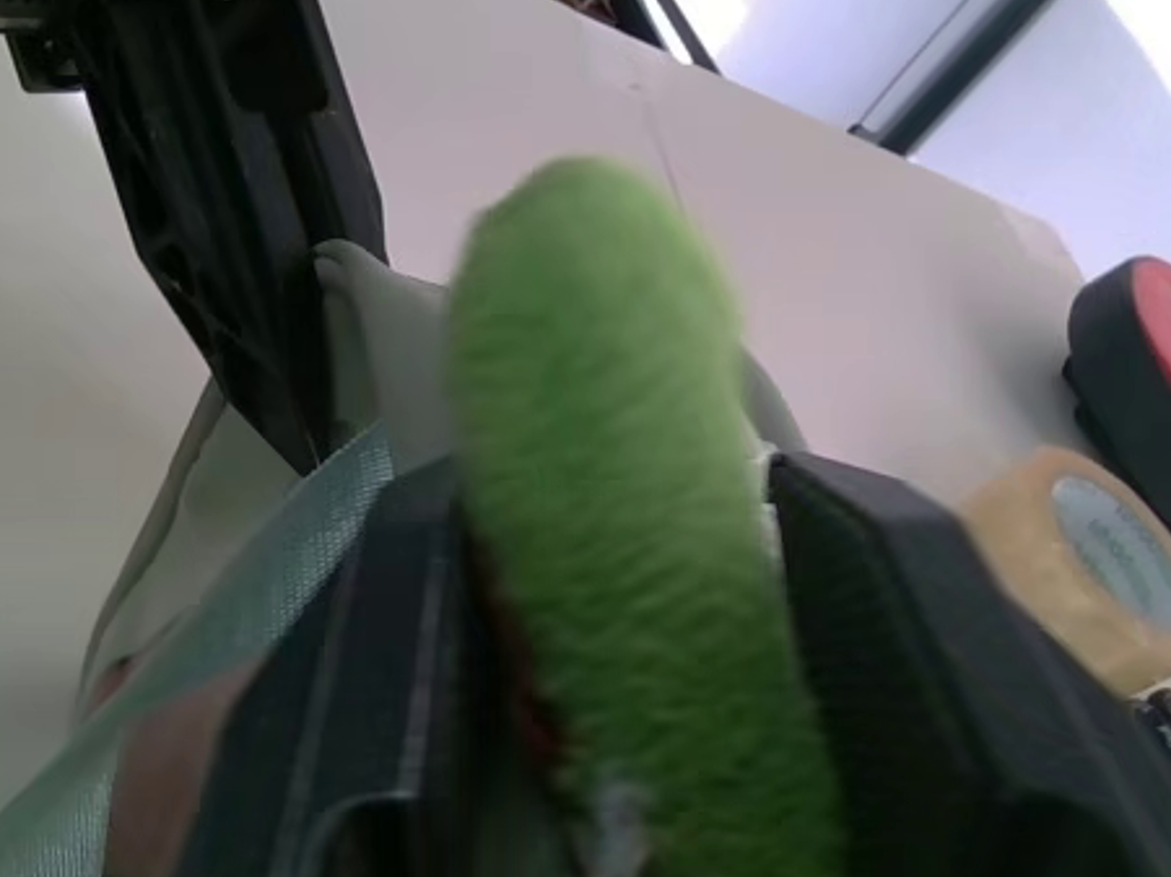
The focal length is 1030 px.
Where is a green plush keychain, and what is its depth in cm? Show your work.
Location: (637, 598)
Edge pixels: (515, 621), (776, 566)
Apparent size = sqrt((776 - 515)^2 + (621 - 566)^2) = 267 px
Real size ≈ 2.0 cm
Distance from the camera = focal length * real size / apparent size = 1030 * 2.0 / 267 = 7.7 cm
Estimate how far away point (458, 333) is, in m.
0.084
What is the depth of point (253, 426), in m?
0.153
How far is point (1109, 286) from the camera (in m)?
0.611
